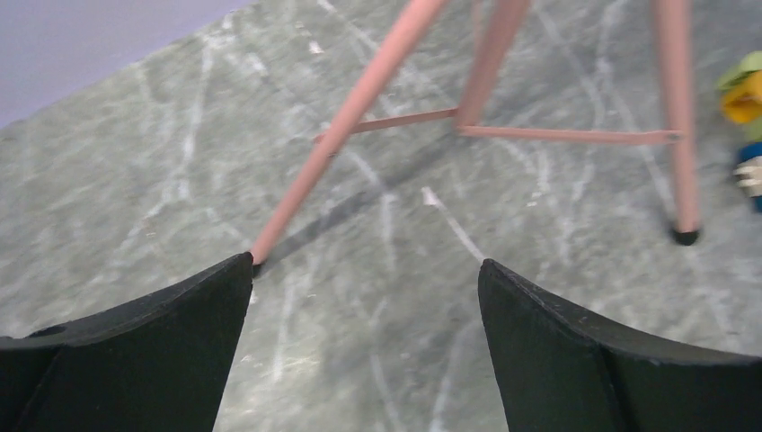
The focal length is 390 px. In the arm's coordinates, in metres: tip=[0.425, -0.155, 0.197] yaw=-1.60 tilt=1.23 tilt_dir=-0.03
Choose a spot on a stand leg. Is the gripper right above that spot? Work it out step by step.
Stand leg: at (310, 175)
Going straight down, the gripper lands at: (372, 313)
Offset right in the image ≈ -0.037 m
Offset up in the image ≈ 0.071 m
Image right, in the arm's axes = (cos(yaw), sin(yaw)) = (cos(-1.60), sin(-1.60)) = (-0.029, -1.000)
Image up, in the arm's axes = (-sin(yaw), cos(yaw)) = (1.000, -0.029)
Move = offset right × image right + offset up × image up = -0.037 × (-0.029, -1.000) + 0.071 × (1.000, -0.029) = (0.072, 0.035) m
New position = tip + move = (0.425, -0.155) + (0.072, 0.035) = (0.497, -0.120) m
Distance to move = √(0.072² + 0.035²) = 0.080 m
Lined up (within 0.02 m)? 0.080 ≥ 0.02, so no
